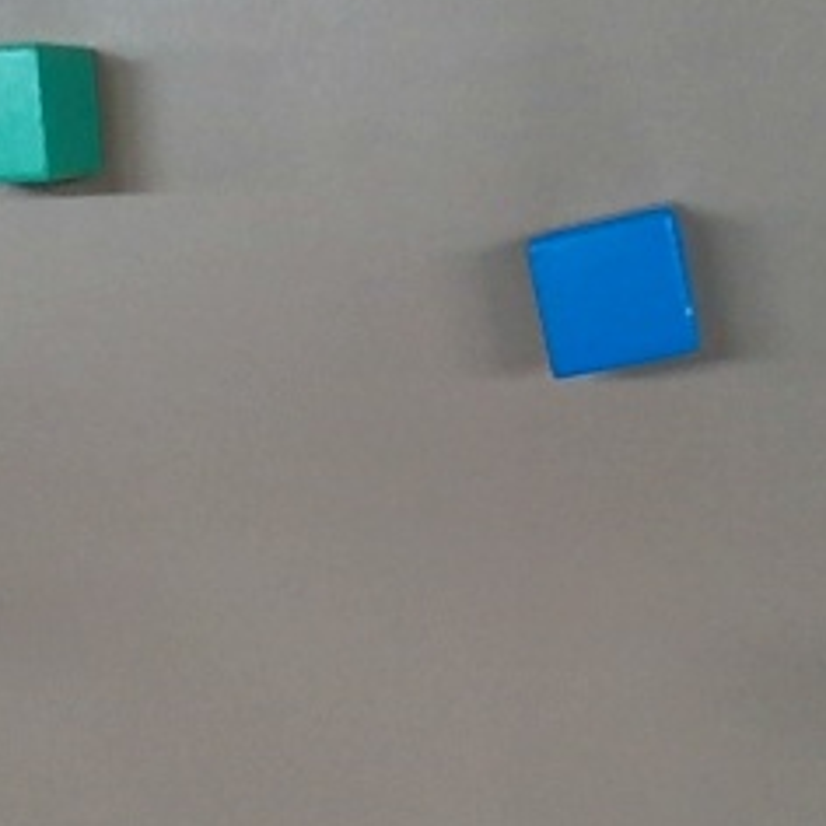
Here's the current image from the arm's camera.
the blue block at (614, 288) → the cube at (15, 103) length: 23 centimetres
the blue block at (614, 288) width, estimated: 5 centimetres
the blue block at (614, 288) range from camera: 46 centimetres
